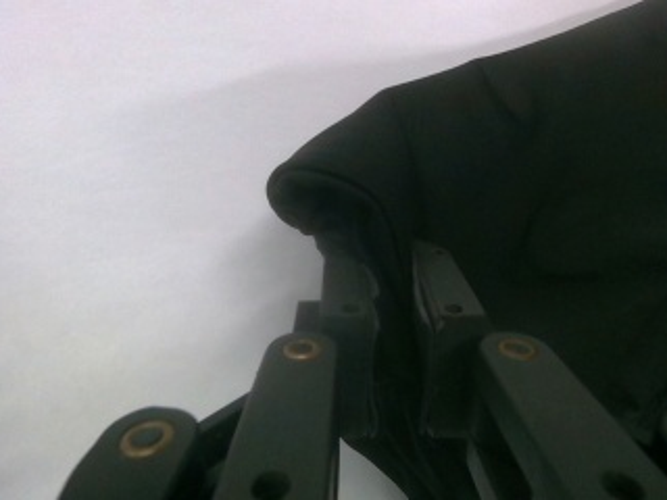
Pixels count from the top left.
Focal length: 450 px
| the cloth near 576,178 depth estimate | 0.161 metres |
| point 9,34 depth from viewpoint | 0.137 metres |
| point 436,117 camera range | 0.146 metres |
